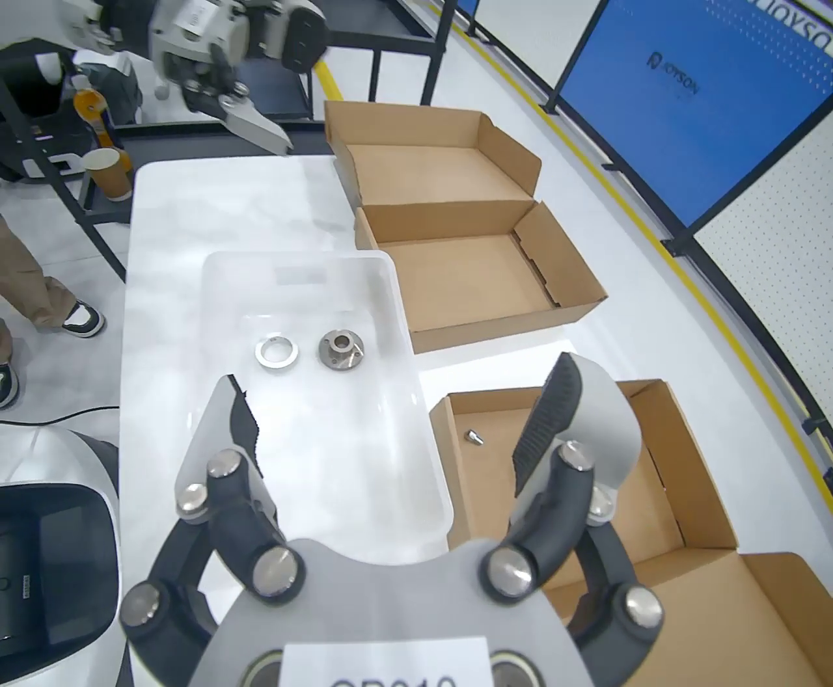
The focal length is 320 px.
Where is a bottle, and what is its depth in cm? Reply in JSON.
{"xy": [81, 97], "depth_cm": 57.8}
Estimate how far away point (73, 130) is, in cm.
96.6
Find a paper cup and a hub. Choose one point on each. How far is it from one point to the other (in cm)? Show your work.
Paper cup: at (108, 173), depth ≈ 63.1 cm
Hub: at (338, 348), depth ≈ 38.8 cm
Difference in the image plane ≈ 64.5 cm
Depth difference = 63.1 − 38.8 = 24.3 cm
Straight-line distance = √(difference in the image plane² + depth difference²) = √(64.5² + 24.3²) = 68.9 cm
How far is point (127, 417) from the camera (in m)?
0.31
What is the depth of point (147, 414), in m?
0.32
